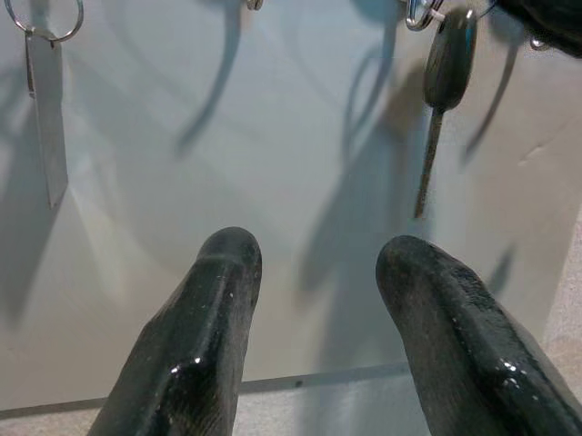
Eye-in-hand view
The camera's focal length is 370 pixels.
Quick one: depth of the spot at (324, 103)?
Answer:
roughly 0.140 meters
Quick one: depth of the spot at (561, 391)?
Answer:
roughly 0.057 meters
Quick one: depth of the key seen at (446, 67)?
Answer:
roughly 0.121 meters
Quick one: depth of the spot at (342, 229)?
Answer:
roughly 0.157 meters
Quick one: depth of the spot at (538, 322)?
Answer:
roughly 0.207 meters
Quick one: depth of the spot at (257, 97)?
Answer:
roughly 0.133 meters
